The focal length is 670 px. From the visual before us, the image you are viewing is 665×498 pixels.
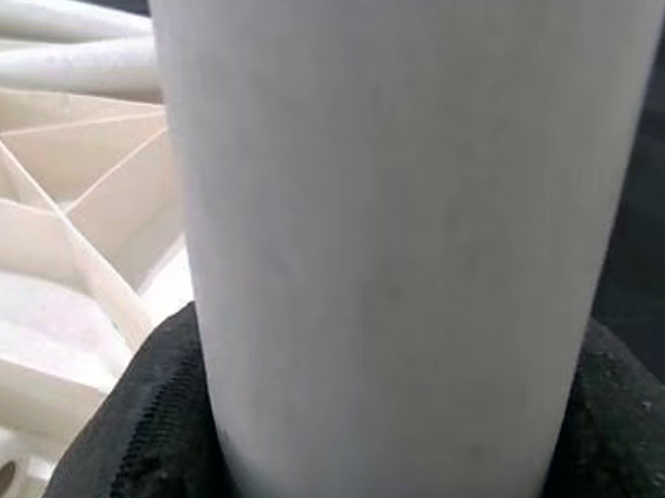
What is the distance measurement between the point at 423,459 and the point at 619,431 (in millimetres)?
20

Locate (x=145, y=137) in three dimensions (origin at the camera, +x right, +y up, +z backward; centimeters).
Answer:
(-9.1, 5.4, -32.2)

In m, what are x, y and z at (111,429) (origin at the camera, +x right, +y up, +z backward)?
(-0.021, -0.017, -0.062)

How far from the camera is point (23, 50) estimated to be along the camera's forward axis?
38.8 cm

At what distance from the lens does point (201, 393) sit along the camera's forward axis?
67 millimetres

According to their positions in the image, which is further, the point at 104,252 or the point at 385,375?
the point at 104,252

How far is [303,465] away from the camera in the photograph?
57mm

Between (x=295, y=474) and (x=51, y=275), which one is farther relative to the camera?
(x=51, y=275)

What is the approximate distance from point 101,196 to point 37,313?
2.22 inches

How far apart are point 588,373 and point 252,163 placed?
0.133 ft

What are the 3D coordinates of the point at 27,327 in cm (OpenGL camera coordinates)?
(-11.2, -2.9, -24.1)

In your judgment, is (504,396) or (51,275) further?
(51,275)

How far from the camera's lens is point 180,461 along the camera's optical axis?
0.062 m

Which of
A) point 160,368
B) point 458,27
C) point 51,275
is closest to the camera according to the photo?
point 458,27

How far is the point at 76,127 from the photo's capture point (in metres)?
0.324

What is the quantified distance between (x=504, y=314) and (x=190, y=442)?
0.032 meters

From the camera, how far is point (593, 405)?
0.064m

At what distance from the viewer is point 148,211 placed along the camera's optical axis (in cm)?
29.4

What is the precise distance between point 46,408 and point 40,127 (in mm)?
193

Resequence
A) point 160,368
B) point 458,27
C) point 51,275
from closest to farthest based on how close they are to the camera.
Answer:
point 458,27 < point 160,368 < point 51,275

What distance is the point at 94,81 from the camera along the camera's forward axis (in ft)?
1.219

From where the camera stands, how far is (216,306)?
56 mm
